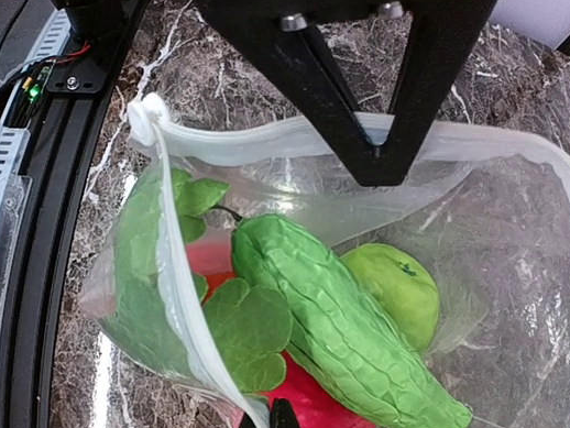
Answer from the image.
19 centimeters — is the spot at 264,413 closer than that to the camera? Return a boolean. true
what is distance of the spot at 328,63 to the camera Its depth is about 10.0 centimeters.
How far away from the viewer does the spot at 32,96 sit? About 33.4 centimeters.
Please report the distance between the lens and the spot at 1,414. It's 23.5 centimeters away.
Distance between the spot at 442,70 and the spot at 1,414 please That's roughly 39.0 centimeters.
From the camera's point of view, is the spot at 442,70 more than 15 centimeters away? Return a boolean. false
